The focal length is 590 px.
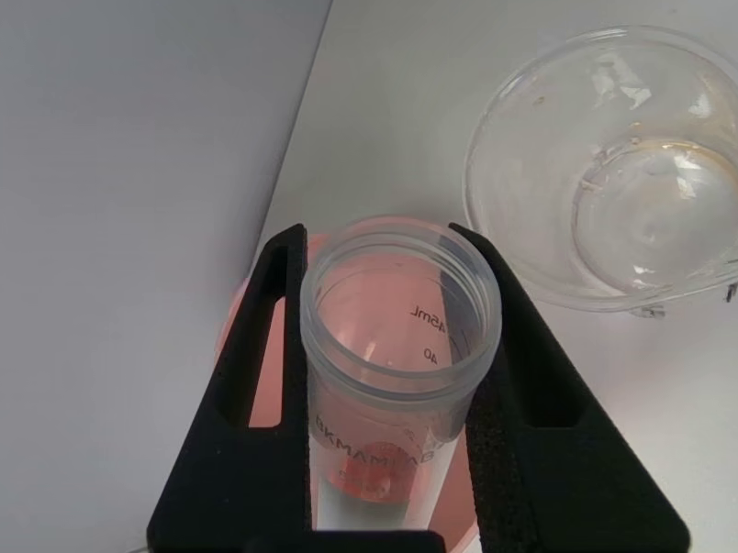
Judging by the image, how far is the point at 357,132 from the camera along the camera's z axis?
344 mm

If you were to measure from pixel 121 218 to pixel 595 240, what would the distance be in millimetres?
228

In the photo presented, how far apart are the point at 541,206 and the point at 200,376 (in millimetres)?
235

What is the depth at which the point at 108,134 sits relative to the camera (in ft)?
0.897

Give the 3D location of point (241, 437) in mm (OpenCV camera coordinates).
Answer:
(-17, 21, 78)

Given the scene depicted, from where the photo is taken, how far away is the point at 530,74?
0.186m

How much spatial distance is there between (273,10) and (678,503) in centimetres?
31.2

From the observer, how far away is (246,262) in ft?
1.242

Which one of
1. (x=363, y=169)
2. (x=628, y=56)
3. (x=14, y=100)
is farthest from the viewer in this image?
(x=363, y=169)

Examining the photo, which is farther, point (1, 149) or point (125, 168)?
point (125, 168)

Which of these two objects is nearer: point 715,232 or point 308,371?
point 308,371

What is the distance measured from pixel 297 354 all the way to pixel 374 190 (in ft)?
0.825

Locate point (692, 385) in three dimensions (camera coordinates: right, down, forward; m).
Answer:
(0.132, 0.045, 0.253)

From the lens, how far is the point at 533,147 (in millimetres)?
221

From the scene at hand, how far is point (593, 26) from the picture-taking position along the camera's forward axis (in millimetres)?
278

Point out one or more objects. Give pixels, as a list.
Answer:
- beaker (620, 171)

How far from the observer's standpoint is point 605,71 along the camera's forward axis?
182 millimetres

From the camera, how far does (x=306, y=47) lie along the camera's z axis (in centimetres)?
35.7
